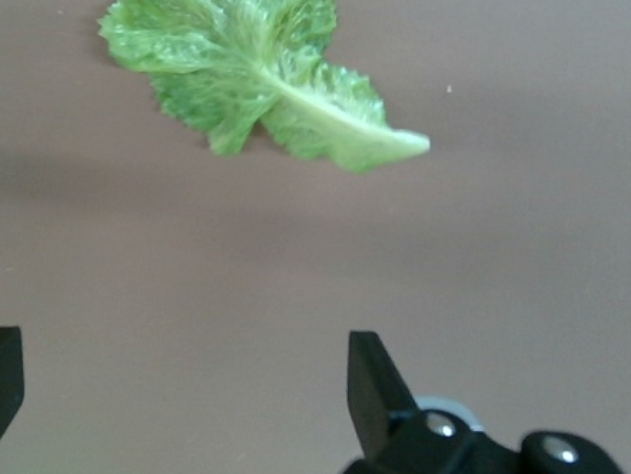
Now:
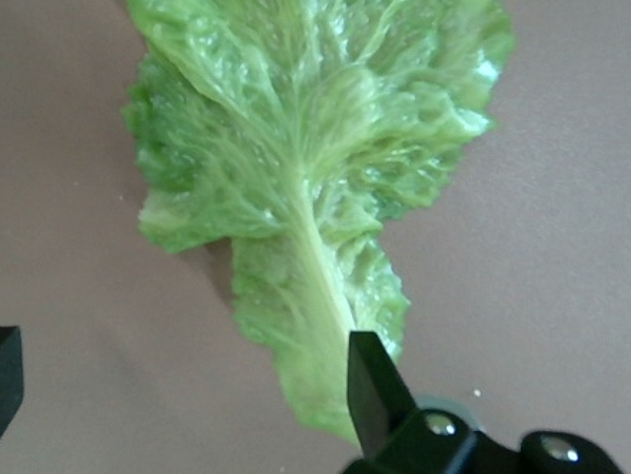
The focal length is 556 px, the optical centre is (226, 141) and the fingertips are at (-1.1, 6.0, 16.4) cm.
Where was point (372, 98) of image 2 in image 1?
[256, 8]
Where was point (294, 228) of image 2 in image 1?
[277, 93]
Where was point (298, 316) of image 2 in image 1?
[317, 129]
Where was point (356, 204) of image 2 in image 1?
[299, 56]
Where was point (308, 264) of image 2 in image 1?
[298, 103]
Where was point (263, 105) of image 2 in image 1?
[215, 53]
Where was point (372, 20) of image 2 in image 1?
out of view
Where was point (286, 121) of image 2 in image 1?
[230, 51]
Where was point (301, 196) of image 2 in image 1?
[267, 77]
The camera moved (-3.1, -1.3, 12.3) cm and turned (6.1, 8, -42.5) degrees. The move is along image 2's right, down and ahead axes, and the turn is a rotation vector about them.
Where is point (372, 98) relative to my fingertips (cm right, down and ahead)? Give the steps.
Match in image 1: (256, 8)
Lens distortion: small
Corrected for the turn = (256, 8) rotated by (-6.1, -8, 42.5) degrees = (245, 91)
Parallax in x = 245 − 372 = -127 px
Pixels from centre = 245 − 226 = 19 px
Depth = (focal length × move right − pixels from centre × move ahead) ÷ parallax = (556 × (-3.1) − 19 × 12.3) ÷ (-127) = (-1723.6 − 233.7) ÷ (-127) = -1957.3 ÷ (-127) = 15.4 cm
Right of the camera = (x − centre x) × depth ÷ focal length = (372 − 226) × 15.4 ÷ 556 = 4.0 cm
Down from the camera = (y − centre y) × depth ÷ focal length = (98 − 141) × 15.4 ÷ 556 = -1.2 cm
From the fingertips = (right, down, depth) − fingertips = (4.0, -1.2, 15.4) − (-1.1, 6.0, 16.4) = (5.1, -7.2, -1.0) cm
If I closed now, would that point be between the fingertips? no
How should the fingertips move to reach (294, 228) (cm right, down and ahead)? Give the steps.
Match in image 1: (277, 93)
Lens distortion: small
Corrected for the turn = (277, 93) rotated by (-6.1, -8, 42.5) degrees = (204, 167)
Parallax in x = 204 − 294 = -90 px
Pixels from centre = 204 − 226 = -22 px
Depth = (focal length × move right − pixels from centre × move ahead) ÷ parallax = (556 × (-3.1) − (-22) × 12.3) ÷ (-90) = (-1723.6 − (-270.6)) ÷ (-90) = -1453 ÷ (-90) = 16.1 cm
Right of the camera = (x − centre x) × depth ÷ focal length = (294 − 226) × 16.1 ÷ 556 = 2.0 cm
Down from the camera = (y − centre y) × depth ÷ focal length = (228 − 141) × 16.1 ÷ 556 = 2.5 cm
From the fingertips = (right, down, depth) − fingertips = (2.0, 2.5, 16.1) − (-1.1, 6.0, 16.4) = (3.1, -3.5, -0.3) cm
If I closed now, would that point be between the fingertips? no
